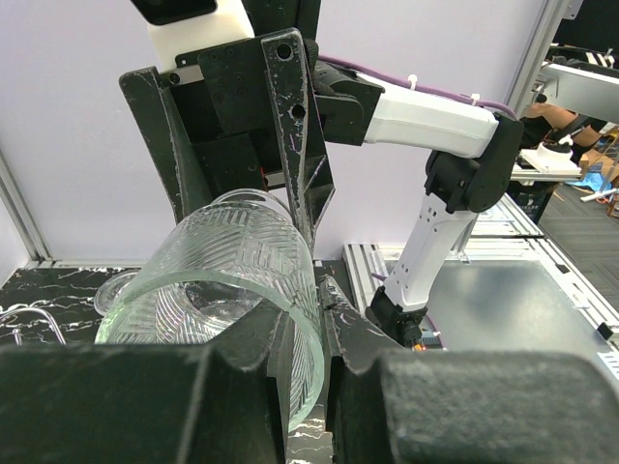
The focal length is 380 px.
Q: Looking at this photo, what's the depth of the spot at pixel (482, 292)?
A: around 86.9 centimetres
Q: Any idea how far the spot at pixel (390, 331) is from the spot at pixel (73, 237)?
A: around 74.8 centimetres
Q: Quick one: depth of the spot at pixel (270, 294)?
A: around 10.3 centimetres
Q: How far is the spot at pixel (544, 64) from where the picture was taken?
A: around 94.5 centimetres
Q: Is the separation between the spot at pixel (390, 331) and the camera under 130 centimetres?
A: yep
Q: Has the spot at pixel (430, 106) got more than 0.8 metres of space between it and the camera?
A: nope
